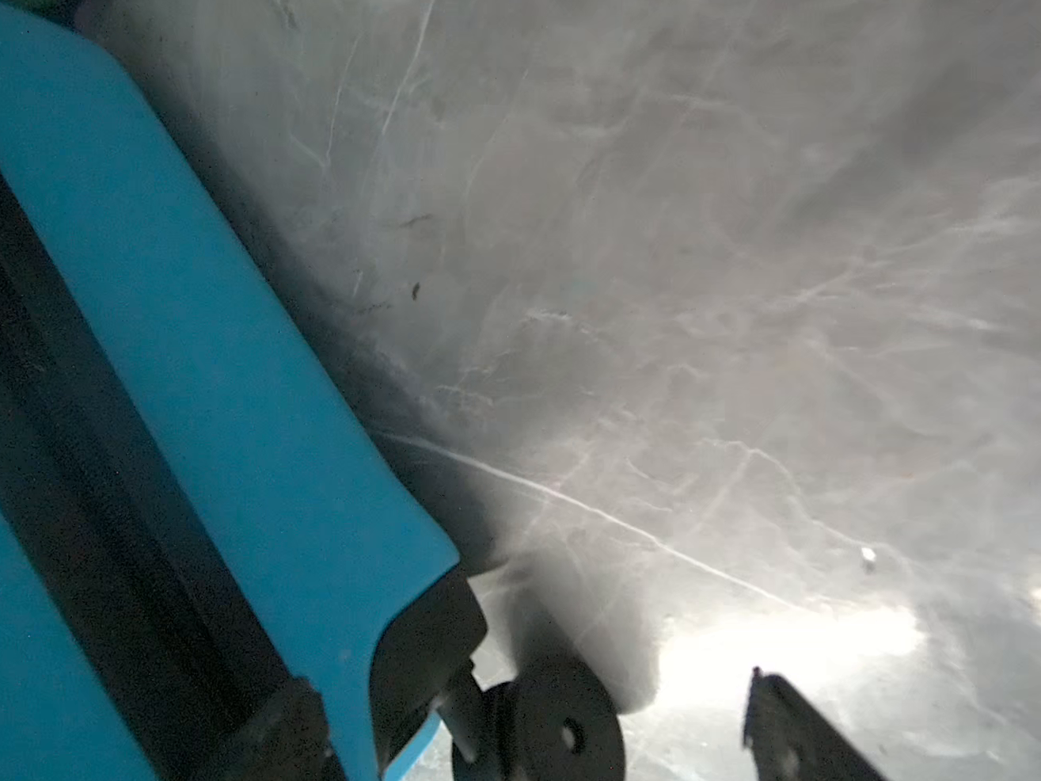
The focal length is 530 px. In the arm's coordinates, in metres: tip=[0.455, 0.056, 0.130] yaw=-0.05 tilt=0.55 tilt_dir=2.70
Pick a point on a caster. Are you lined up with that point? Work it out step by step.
Caster: pixel (546, 750)
Where the gripper would land: (676, 470)
Offset right in the picture ≈ -0.030 m
Offset up in the picture ≈ -0.094 m
Picture right, in the arm's axes = (cos(yaw), sin(yaw)) = (cos(-0.05), sin(-0.05)) = (0.999, -0.050)
Picture up, in the arm's axes = (-sin(yaw), cos(yaw)) = (0.050, 0.999)
Move = offset right * picture right + offset up * picture up = -0.030 * (0.999, -0.050) + (-0.094) * (0.050, 0.999) = (-0.035, -0.092) m
Target = tip + move = (0.455, 0.056) + (-0.035, -0.092) = (0.420, -0.036) m
Length of the move = sqrt((-0.035)^2 + (-0.092)^2) = 0.098 m
Lined up (within 0.02 m)? 0.098 >= 0.02, so no
